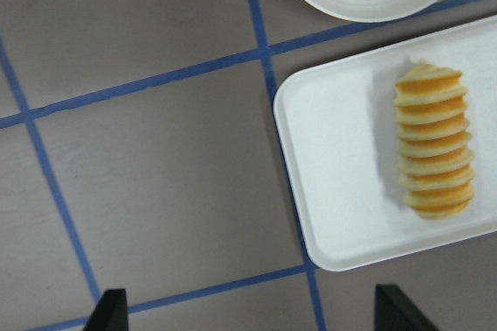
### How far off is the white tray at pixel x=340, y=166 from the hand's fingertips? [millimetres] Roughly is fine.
280 millimeters.

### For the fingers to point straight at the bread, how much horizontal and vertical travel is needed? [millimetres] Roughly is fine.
Right by 177 millimeters / up by 43 millimeters.

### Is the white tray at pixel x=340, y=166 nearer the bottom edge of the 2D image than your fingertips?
No.

